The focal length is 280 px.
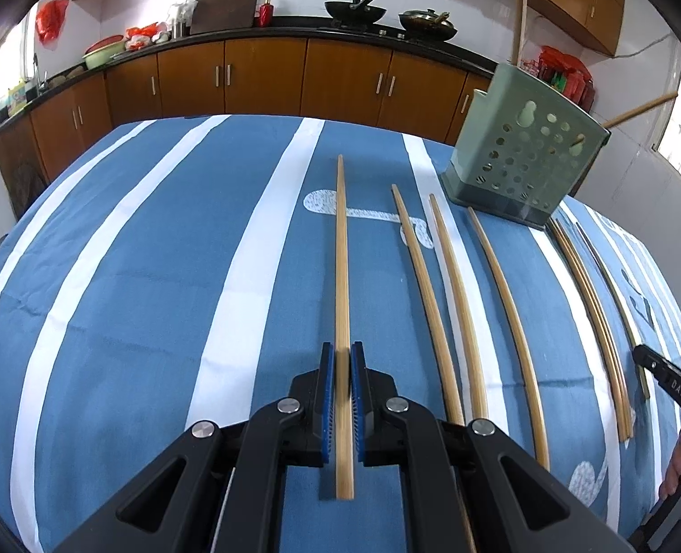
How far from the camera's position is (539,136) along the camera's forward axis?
0.17 metres

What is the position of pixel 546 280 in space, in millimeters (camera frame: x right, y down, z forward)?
(178, 3, 193)

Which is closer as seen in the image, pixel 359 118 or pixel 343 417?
pixel 343 417

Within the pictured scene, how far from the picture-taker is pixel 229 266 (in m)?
0.15

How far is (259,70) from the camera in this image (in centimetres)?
96.2

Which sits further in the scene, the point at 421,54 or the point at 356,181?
the point at 421,54

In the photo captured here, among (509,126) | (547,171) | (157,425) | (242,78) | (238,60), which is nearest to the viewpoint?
(157,425)

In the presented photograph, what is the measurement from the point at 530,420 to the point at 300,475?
0.13 m

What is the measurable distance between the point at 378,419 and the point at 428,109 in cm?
142.5

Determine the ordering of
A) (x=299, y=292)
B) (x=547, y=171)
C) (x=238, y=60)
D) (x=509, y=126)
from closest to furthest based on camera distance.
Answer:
(x=299, y=292) < (x=509, y=126) < (x=547, y=171) < (x=238, y=60)

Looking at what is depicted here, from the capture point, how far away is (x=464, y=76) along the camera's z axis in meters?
0.97

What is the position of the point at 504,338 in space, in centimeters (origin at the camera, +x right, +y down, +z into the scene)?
(10.3, 3.8, 14.9)

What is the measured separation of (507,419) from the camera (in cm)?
11.5

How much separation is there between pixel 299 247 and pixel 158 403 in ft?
0.40

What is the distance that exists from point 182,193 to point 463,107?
1407 mm

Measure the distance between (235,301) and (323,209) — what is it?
0.10 metres

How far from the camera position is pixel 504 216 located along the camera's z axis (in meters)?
0.24

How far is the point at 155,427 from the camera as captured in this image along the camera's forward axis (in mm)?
90

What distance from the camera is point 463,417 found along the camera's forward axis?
0.12 meters

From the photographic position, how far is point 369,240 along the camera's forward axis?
186mm

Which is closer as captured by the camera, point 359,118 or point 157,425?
point 157,425

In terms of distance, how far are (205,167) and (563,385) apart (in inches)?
13.26

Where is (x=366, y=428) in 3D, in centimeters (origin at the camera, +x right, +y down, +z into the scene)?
(0.7, 4.2, 6.8)
